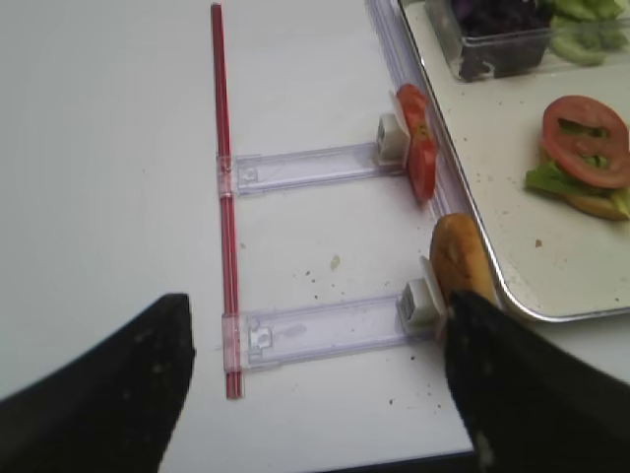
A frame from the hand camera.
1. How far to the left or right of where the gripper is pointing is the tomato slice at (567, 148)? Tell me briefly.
Looks like 7.5 inches to the right.
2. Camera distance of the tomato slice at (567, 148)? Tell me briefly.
I'd say 14.5 inches.
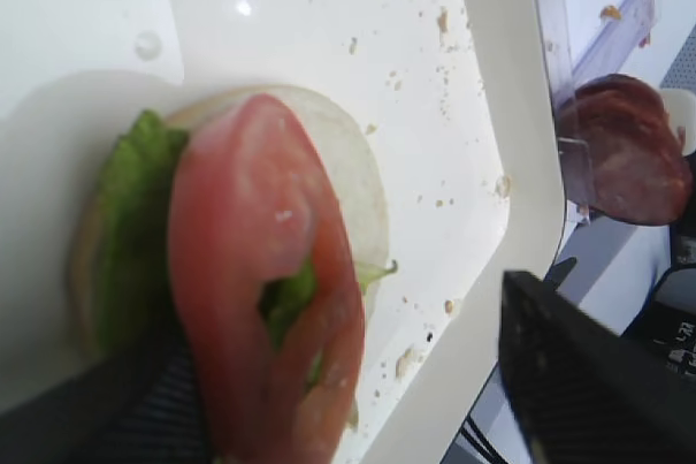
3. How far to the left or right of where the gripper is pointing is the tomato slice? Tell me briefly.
Looks like 0.8 inches to the left.
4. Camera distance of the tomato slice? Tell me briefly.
I'd say 4.2 inches.
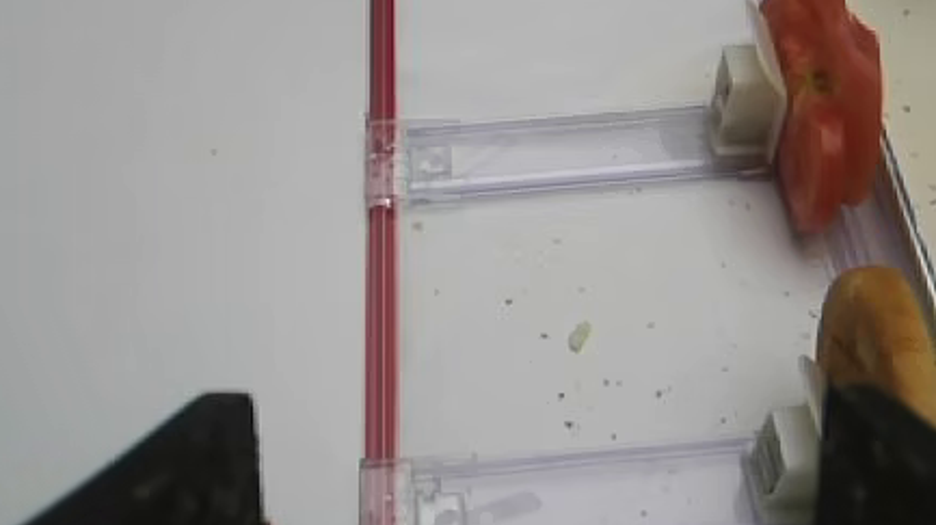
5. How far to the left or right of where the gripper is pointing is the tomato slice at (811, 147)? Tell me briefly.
Looks like 3.7 inches to the right.
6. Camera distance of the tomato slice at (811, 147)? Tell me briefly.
I'd say 13.8 inches.
